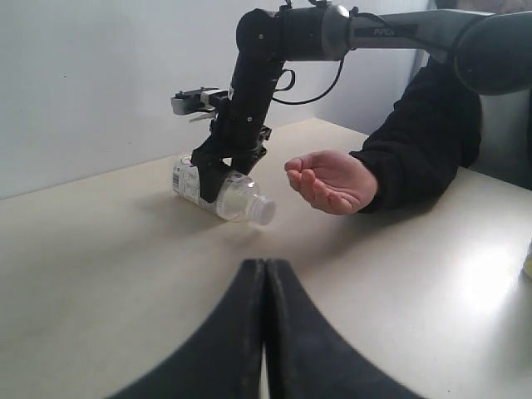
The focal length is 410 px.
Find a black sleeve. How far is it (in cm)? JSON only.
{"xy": [429, 137], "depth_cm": 73.9}
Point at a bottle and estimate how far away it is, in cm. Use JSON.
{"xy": [238, 203], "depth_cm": 57.8}
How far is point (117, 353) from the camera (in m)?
0.376
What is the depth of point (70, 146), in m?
0.640
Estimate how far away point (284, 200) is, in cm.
66.1
